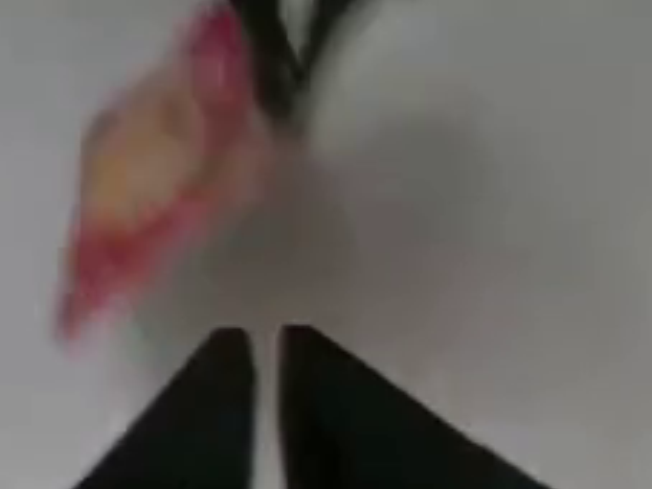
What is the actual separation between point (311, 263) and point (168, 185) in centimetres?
10.4

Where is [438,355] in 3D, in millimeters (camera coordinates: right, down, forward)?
(36, 36, 318)

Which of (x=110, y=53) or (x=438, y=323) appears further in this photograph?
(x=110, y=53)

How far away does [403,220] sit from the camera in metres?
0.354

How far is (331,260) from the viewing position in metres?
0.349

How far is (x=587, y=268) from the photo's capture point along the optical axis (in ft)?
1.071

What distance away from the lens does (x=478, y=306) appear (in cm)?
32.6

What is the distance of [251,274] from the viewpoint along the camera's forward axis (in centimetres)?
35.2

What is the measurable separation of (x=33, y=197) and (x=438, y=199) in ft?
0.579

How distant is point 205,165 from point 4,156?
0.676 feet

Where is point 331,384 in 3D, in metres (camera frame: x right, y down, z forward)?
(0.000, 0.013, 0.090)

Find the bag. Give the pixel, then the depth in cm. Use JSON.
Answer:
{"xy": [159, 199], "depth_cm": 25.6}

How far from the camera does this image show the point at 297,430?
0.091 metres

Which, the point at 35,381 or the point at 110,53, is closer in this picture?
the point at 35,381

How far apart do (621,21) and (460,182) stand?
0.101m

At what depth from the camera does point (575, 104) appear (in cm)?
37.1

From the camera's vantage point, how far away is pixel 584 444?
0.956ft

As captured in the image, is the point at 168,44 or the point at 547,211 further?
the point at 168,44
